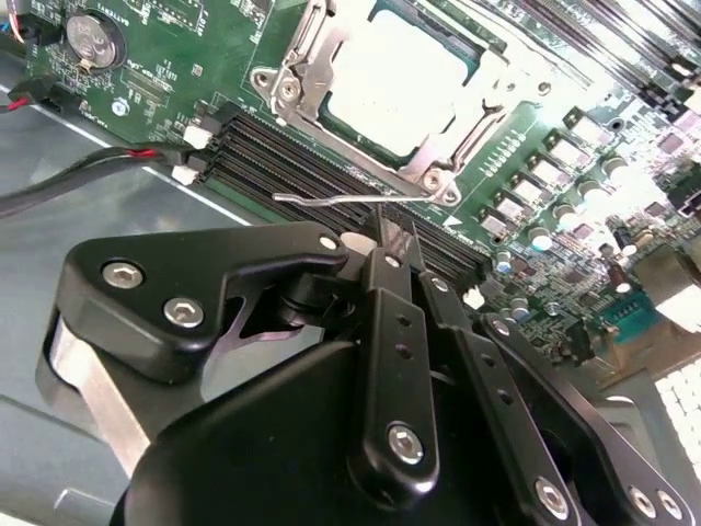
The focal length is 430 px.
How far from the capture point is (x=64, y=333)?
73mm

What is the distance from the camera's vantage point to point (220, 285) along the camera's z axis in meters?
0.083

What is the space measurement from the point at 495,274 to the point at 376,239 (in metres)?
0.092

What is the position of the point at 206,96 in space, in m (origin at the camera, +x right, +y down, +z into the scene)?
(-0.061, -0.070, 0.184)

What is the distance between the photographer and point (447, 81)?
0.513ft

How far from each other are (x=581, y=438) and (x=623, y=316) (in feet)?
0.478

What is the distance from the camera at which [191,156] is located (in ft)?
0.592

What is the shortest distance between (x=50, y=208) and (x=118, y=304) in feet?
0.415

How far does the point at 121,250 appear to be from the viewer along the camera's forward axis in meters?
0.078

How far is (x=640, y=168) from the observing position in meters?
0.171

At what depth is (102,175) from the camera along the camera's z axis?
15.8cm

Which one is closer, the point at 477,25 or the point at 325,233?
the point at 325,233

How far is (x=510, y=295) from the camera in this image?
0.725 ft

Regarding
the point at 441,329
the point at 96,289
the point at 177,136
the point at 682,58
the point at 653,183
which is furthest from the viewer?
the point at 177,136

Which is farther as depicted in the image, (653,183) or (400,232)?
(653,183)

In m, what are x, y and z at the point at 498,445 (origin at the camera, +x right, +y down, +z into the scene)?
(0.025, 0.031, 0.072)

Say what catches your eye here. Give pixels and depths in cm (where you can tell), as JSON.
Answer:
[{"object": "coin battery", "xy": [91, 37], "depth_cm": 17.1}, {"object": "thin wire locking lever", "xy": [330, 199]}, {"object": "cpu cover", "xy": [309, 68], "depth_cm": 16.4}]

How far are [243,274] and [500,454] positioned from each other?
59 millimetres
